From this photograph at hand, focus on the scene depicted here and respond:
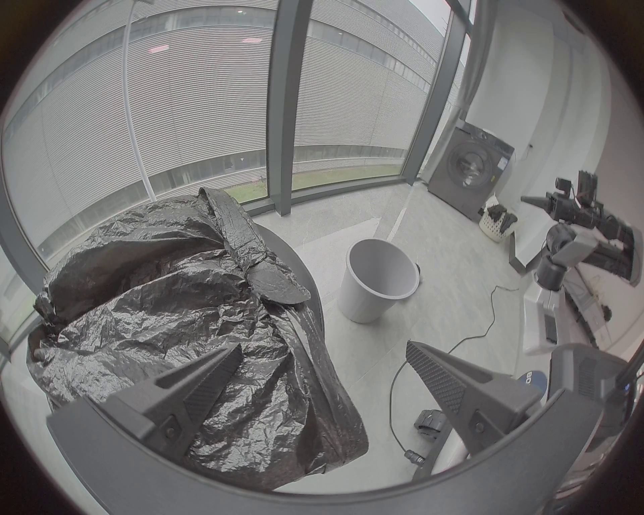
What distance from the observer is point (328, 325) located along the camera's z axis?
1.972 ft

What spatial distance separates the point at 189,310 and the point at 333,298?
0.594 m

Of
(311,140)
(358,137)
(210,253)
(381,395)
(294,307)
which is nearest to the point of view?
(294,307)

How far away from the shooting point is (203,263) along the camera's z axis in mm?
127

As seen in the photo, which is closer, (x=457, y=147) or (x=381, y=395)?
(x=381, y=395)

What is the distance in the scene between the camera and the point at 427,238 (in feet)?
3.474

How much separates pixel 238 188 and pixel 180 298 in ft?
2.928

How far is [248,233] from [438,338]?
0.785 meters

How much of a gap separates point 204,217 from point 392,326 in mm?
679

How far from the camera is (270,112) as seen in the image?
0.632 m

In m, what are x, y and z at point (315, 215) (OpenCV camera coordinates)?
(-0.047, -0.251, 1.008)

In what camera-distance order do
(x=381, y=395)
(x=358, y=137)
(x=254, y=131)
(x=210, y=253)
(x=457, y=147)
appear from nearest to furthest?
(x=210, y=253), (x=381, y=395), (x=254, y=131), (x=358, y=137), (x=457, y=147)

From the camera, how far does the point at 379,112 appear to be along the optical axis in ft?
3.143

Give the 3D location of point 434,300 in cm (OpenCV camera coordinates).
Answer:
(52.2, 20.0, 72.0)

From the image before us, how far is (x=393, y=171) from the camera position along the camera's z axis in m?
1.594

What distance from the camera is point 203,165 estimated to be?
0.630 m

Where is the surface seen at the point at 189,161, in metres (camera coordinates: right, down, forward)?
(-0.581, -0.421, 0.575)

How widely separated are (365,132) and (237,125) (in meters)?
0.852

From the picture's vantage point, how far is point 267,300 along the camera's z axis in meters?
0.109

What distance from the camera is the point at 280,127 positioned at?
2.088ft

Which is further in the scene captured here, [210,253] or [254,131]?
[254,131]

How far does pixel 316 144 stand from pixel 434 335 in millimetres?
1131

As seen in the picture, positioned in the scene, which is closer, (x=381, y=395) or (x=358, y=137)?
(x=381, y=395)
